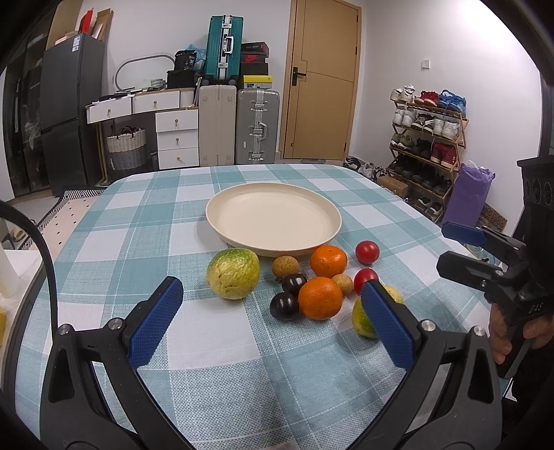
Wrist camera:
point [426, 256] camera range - 26.9 cm
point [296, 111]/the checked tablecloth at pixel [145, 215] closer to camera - The checked tablecloth at pixel [145, 215]
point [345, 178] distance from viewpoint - 54.9 cm
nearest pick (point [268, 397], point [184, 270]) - Point [268, 397]
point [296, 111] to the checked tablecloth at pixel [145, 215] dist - 223.3 cm
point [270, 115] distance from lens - 160.6 cm
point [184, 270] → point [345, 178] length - 47.2 cm
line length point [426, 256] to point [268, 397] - 30.1 cm
